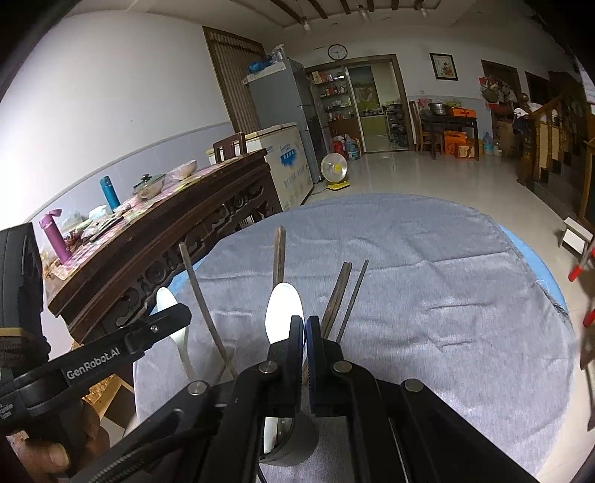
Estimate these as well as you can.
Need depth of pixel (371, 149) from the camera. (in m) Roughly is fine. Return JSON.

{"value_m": 4.28}

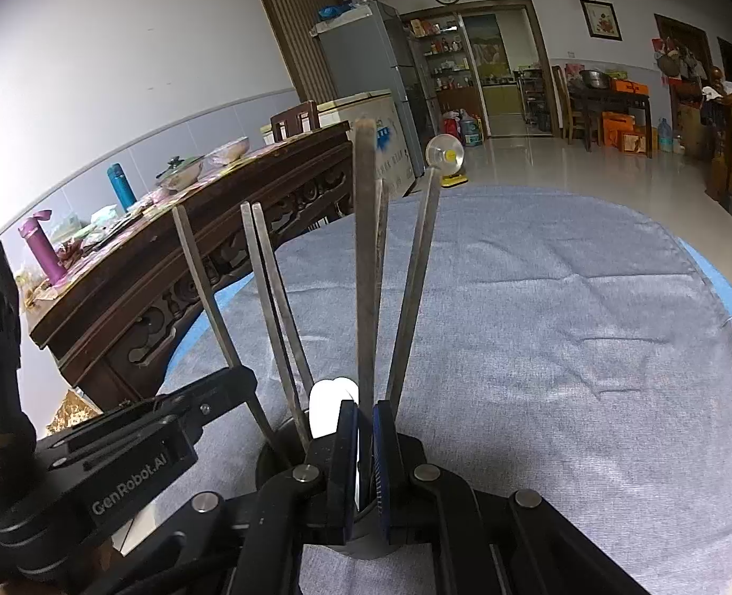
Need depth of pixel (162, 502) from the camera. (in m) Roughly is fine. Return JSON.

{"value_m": 0.27}

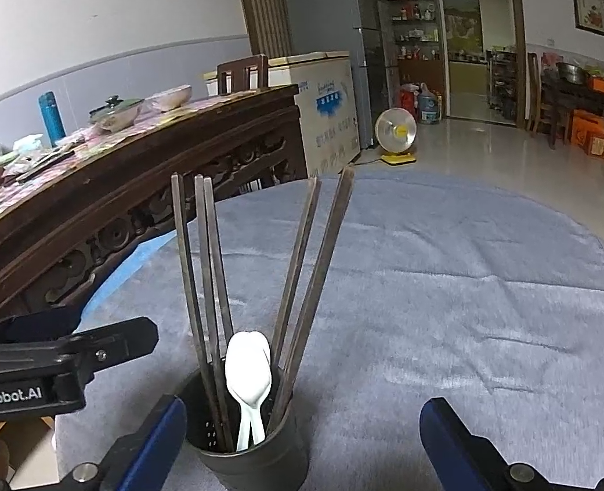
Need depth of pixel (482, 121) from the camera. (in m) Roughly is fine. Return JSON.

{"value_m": 4.14}

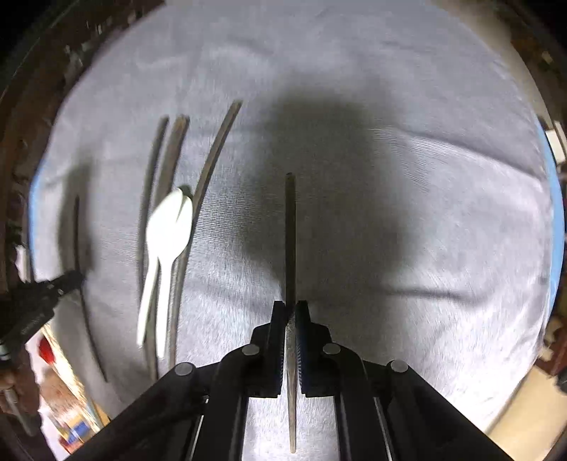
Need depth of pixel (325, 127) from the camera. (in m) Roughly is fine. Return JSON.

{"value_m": 0.14}

